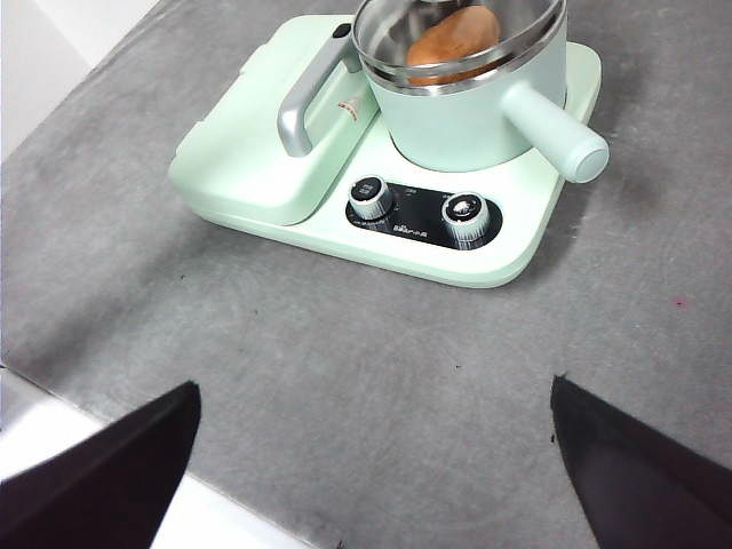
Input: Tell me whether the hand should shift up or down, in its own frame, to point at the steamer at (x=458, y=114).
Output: up
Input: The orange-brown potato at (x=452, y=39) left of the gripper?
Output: no
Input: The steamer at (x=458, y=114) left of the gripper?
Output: no
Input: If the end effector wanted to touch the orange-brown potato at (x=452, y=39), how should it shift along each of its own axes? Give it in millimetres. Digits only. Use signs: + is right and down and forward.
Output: [57, -95, 319]
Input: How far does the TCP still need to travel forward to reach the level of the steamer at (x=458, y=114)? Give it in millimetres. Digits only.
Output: 284
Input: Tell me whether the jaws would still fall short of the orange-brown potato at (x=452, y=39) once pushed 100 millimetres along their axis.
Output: yes
